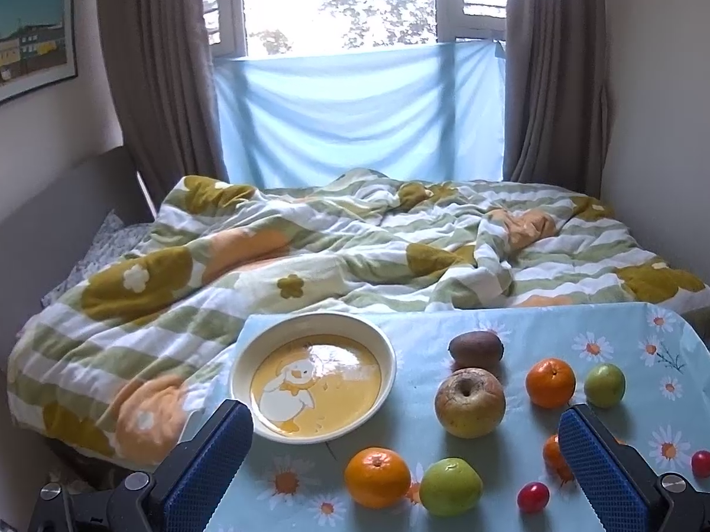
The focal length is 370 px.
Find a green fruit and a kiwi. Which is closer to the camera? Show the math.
Green fruit: at (450, 486), depth ≈ 27.5 cm
Kiwi: at (476, 347), depth ≈ 42.7 cm
Depths: 27.5 < 42.7
Answer: green fruit
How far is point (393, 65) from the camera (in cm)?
134.5
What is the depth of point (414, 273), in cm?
90.9
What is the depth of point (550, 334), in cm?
48.3
